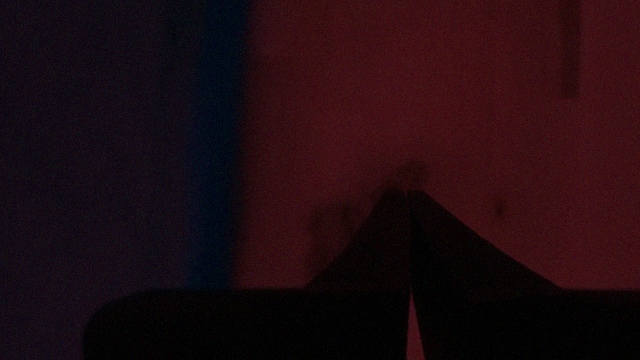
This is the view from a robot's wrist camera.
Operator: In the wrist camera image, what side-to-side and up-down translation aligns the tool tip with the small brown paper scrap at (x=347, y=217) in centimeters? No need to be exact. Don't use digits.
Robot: three centimetres left / five centimetres down
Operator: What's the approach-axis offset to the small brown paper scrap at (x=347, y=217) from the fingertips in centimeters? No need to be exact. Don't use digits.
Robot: nine centimetres
